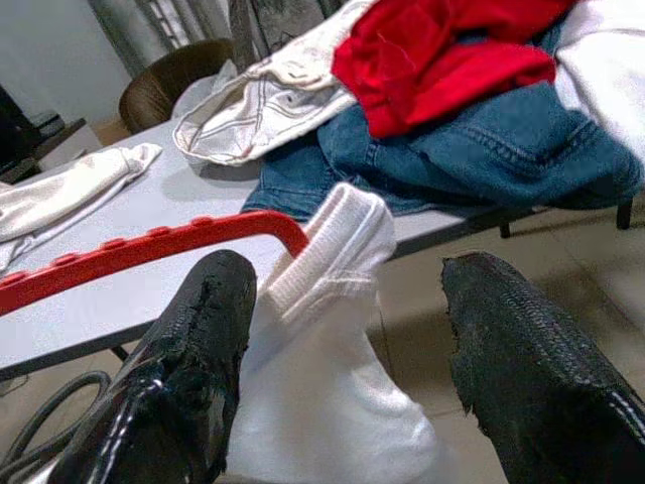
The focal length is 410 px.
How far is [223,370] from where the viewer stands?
0.068 meters

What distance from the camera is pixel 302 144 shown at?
429 millimetres

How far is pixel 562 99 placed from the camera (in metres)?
0.288

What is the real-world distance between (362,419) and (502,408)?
10.1cm

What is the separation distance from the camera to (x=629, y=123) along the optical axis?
0.269 meters

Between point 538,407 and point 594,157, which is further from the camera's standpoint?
point 594,157

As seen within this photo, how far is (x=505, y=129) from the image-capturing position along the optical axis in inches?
10.37

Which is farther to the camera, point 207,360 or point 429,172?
point 429,172

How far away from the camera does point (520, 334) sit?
67 mm

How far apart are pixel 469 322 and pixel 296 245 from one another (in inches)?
1.99

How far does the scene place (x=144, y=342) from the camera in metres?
0.065

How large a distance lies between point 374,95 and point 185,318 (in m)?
0.303

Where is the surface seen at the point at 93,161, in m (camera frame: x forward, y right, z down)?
(0.669, -0.383, -0.124)

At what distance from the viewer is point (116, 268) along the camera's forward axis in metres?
0.081

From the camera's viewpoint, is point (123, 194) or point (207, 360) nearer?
point (207, 360)

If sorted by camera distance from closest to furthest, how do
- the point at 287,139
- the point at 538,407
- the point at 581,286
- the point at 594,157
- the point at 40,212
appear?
the point at 538,407 < the point at 594,157 < the point at 287,139 < the point at 40,212 < the point at 581,286

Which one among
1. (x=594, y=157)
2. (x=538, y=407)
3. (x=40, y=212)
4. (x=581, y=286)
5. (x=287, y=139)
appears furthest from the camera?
(x=581, y=286)

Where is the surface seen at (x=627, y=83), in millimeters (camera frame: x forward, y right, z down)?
(280, 212, -107)

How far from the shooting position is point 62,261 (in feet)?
0.264

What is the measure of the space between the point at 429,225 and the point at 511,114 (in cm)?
9.4

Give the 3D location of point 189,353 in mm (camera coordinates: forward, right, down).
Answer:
(62, -20, 18)

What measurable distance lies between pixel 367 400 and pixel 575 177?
0.189 meters
